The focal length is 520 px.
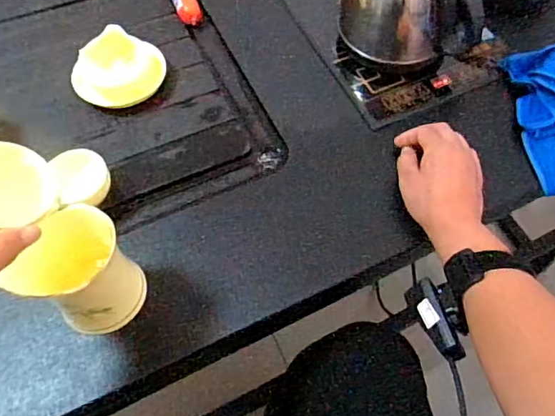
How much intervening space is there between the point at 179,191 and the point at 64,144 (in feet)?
0.467

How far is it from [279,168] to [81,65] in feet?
0.817

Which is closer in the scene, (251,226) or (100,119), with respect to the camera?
(251,226)

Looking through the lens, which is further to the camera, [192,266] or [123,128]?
[123,128]

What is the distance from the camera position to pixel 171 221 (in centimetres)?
54.2

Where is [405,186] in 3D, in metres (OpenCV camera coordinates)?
(0.127, -0.021, 0.497)

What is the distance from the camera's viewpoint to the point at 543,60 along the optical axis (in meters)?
0.569

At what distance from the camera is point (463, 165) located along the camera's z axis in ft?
1.634

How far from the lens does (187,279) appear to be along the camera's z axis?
506 millimetres

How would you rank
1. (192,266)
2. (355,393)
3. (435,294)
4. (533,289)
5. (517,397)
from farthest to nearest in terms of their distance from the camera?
(355,393) > (192,266) > (435,294) > (533,289) > (517,397)

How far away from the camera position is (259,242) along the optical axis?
52.5cm

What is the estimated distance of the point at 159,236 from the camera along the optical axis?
20.91 inches

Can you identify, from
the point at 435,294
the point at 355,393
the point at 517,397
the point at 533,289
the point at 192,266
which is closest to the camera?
the point at 517,397

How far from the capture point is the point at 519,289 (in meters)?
0.378

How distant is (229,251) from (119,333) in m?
0.121

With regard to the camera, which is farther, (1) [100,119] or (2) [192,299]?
(1) [100,119]

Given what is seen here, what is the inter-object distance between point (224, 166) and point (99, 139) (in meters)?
0.140

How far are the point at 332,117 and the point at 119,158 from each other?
23.9 cm

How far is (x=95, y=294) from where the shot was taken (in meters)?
0.450

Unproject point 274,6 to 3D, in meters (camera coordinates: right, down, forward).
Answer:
(-0.002, -0.279, 0.705)

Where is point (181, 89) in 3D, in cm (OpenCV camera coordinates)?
(-11.2, -14.1, 62.1)

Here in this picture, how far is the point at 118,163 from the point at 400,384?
0.381 metres

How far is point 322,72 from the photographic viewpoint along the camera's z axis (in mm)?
633
